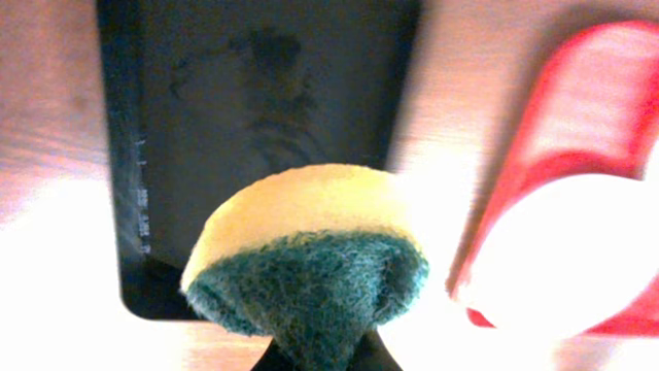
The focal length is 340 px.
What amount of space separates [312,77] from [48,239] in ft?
0.793

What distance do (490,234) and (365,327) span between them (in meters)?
0.283

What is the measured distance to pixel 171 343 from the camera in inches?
12.54

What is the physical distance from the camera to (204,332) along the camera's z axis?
318 mm

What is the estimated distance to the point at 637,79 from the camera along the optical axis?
0.885 ft

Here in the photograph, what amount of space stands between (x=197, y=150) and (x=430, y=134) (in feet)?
0.593

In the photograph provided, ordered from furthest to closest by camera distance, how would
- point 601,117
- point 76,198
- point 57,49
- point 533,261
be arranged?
point 533,261 → point 601,117 → point 76,198 → point 57,49

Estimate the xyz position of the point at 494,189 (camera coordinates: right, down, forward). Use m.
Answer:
(0.146, 0.002, 0.296)

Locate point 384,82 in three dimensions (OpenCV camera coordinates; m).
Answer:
(0.039, -0.075, 0.244)

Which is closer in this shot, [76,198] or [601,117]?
[76,198]

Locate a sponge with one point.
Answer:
(309, 258)

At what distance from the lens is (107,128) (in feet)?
0.659

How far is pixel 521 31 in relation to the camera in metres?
0.244

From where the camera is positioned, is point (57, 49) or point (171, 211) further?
point (171, 211)

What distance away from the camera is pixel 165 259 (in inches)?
10.95

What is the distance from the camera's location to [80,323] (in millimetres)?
296

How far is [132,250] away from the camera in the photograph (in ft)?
0.812

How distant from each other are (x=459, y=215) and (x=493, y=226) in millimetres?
36
